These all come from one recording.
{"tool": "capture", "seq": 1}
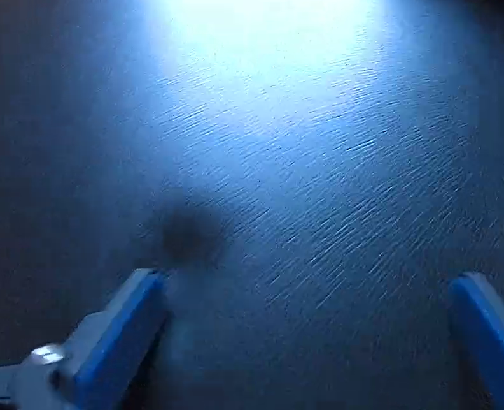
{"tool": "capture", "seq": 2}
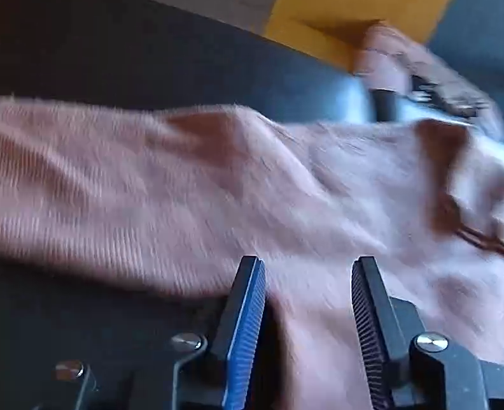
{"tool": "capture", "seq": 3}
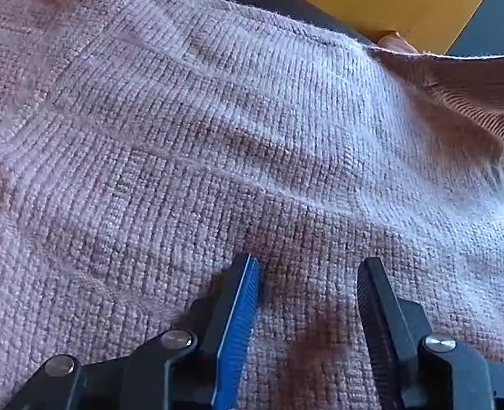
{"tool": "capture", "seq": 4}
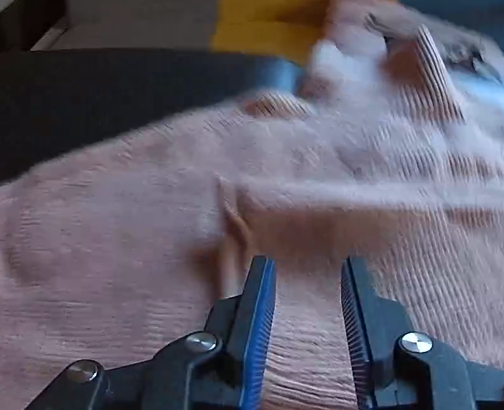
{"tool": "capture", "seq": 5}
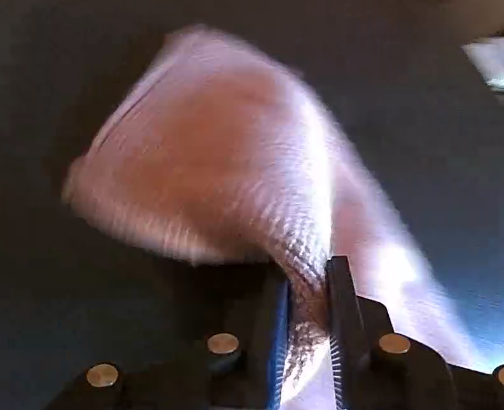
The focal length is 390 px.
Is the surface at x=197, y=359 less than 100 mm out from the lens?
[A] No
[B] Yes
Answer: [B] Yes
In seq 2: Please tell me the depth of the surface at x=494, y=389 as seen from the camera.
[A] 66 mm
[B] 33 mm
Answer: [A] 66 mm
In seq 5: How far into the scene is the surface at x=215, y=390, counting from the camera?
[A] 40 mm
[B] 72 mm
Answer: [B] 72 mm
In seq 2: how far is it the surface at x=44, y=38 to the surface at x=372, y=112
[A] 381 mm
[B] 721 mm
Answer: [A] 381 mm
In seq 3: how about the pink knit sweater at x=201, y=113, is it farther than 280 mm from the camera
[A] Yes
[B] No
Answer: [B] No
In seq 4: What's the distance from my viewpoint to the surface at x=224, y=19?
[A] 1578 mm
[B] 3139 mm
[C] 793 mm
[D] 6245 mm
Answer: [C] 793 mm
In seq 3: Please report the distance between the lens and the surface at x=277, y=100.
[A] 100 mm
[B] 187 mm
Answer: [B] 187 mm
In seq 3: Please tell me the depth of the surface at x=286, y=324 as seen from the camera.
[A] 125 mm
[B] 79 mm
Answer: [A] 125 mm
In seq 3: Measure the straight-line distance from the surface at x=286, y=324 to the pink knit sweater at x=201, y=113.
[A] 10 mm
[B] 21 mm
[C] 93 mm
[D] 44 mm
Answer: [C] 93 mm
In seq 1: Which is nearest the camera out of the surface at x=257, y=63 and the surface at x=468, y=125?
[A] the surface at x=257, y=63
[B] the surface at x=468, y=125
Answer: [B] the surface at x=468, y=125
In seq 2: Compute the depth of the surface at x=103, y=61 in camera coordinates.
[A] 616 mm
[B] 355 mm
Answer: [B] 355 mm
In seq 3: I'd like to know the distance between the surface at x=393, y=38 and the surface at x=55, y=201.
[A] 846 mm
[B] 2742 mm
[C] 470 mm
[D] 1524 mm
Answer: [A] 846 mm
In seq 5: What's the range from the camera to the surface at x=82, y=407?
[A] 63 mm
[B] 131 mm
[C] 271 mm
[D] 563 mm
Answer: [A] 63 mm
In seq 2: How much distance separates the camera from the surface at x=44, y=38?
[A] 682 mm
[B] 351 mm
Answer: [B] 351 mm
